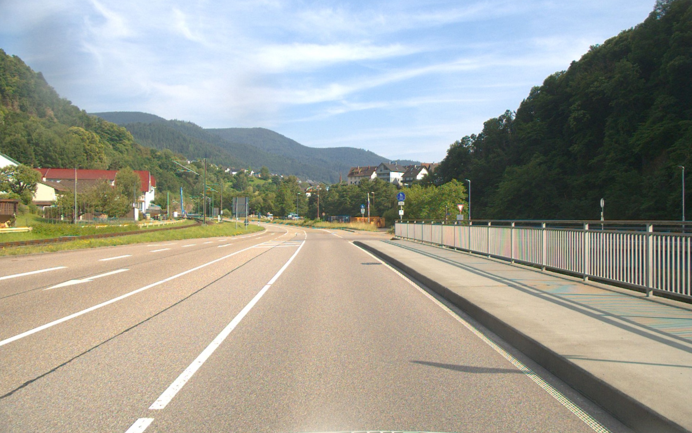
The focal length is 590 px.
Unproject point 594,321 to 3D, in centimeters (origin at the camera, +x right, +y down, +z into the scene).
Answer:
(318, 128, 750)

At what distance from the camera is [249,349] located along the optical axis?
668 cm

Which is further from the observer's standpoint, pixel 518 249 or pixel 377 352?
pixel 518 249

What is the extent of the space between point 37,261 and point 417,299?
47.3ft

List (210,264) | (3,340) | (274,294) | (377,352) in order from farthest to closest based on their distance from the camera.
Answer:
1. (210,264)
2. (274,294)
3. (3,340)
4. (377,352)

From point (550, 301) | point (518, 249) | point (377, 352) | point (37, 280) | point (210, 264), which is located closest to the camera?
point (377, 352)

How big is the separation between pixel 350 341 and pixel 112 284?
7.94m

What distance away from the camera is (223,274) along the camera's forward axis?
15.9m

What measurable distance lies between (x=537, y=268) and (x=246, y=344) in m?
9.95

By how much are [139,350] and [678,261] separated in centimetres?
789

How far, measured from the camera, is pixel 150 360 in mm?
6257

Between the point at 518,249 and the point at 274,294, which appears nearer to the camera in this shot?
the point at 274,294

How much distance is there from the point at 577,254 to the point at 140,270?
38.2ft

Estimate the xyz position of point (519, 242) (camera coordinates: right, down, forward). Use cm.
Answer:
(486, 70, 1634)

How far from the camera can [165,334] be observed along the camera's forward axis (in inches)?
300

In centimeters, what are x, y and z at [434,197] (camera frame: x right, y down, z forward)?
(1134, -227, 7496)

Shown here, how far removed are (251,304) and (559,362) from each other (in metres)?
5.82

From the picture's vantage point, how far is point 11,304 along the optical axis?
32.4 ft

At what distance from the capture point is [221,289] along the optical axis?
496 inches

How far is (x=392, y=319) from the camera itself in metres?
8.90

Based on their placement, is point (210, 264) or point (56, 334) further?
point (210, 264)

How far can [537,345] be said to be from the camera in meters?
6.47

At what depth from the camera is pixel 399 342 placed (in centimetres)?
722
